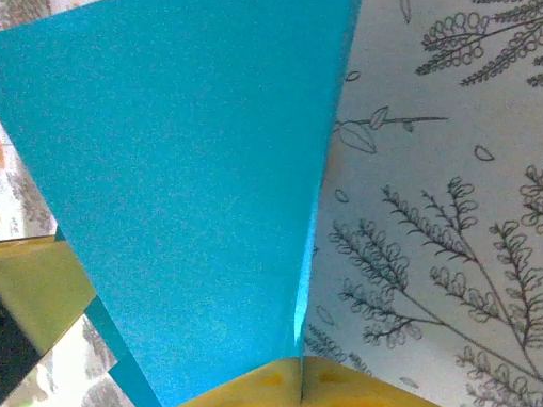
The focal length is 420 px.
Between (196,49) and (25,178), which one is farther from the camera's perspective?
(25,178)

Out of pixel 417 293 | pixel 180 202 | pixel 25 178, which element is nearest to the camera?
pixel 417 293

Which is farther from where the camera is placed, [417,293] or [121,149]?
[121,149]

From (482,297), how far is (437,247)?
0.046 ft

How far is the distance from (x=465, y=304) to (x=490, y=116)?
0.040 m

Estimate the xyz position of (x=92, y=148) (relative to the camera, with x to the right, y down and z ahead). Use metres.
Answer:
(-0.053, -0.016, 0.126)

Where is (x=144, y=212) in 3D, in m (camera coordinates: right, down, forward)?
(-0.037, 0.003, 0.125)

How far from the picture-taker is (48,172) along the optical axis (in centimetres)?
13.3

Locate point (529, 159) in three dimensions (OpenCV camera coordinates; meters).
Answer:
(0.048, -0.008, 0.075)

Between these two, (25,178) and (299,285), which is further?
(25,178)

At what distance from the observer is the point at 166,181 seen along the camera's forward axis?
0.393 ft

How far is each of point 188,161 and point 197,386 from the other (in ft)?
0.235

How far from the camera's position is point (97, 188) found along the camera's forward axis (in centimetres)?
12.8

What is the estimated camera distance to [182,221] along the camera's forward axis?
0.396 ft

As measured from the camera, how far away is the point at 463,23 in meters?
0.079

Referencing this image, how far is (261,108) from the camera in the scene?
10.5 cm

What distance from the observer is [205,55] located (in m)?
0.108

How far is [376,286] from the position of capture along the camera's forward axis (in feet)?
0.347

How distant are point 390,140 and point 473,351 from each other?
0.051 m

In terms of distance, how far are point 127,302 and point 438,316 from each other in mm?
94

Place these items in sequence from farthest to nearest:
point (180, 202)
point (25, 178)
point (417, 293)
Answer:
1. point (25, 178)
2. point (180, 202)
3. point (417, 293)

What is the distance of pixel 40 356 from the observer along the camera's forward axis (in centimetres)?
13.9
